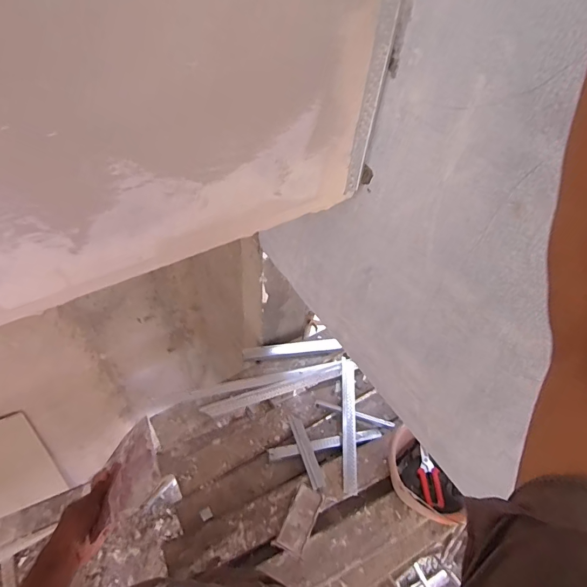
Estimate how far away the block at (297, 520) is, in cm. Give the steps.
Edges: (314, 489), (285, 551)
Actual size ≈ 17.3 cm
Apparent size = √((314 − 285)² + (551 − 489)²) = 68 px
Focal length ≈ 390 px
Distance = focal length × actual size ÷ apparent size = 390 × 17.3 ÷ 68 = 99.2 cm
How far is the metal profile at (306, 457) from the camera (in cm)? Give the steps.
Edges: (293, 415), (321, 490)
Actual size ≈ 23.2 cm
Apparent size = √((321 − 293)² + (490 − 415)²) = 80 px
Distance = focal length × actual size ÷ apparent size = 390 × 23.2 ÷ 80 = 113.1 cm
